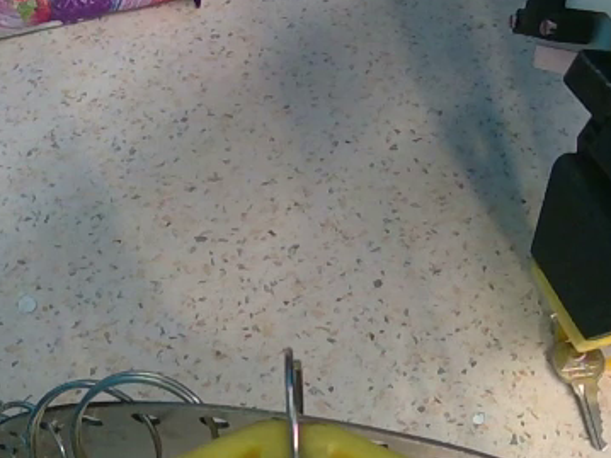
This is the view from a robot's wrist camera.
### The point at (256, 94) is how far from the camera? I need it in millimeters.
319 mm or so.

### Estimate the distance between the camera and the point at (344, 406). I need it in millimeters.
About 237 mm.

### More than 500 mm between the camera and the point at (118, 96)? (yes/no)
No.

### How far does the point at (51, 28) lie from the point of view of this shot? I need it in millimeters.
341 mm, roughly.

### In this picture, how far from the camera is the point at (50, 99)? I need it in millimeters.
The camera is 314 mm from the point at (50, 99).

### Now find how far the point at (118, 96) is from the point at (344, 406). I need it in millimeters.
My estimate is 183 mm.

